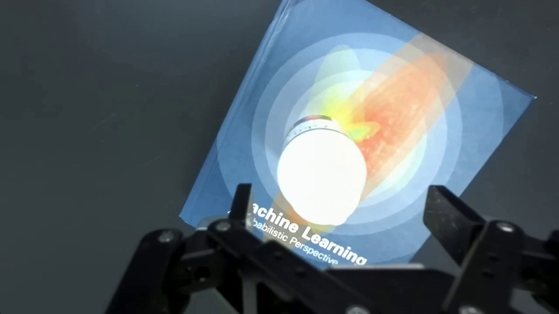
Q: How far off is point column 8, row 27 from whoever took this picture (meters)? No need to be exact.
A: Depth: 0.30 m.
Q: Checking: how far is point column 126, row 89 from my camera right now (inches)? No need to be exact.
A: Close to 12 in.
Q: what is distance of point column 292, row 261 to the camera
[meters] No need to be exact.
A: Somewhere near 0.09 m.
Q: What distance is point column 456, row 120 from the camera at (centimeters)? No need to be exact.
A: Roughly 26 cm.
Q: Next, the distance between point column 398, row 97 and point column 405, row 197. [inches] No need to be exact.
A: Around 3 in, point to point.
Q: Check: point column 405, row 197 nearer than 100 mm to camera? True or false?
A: false
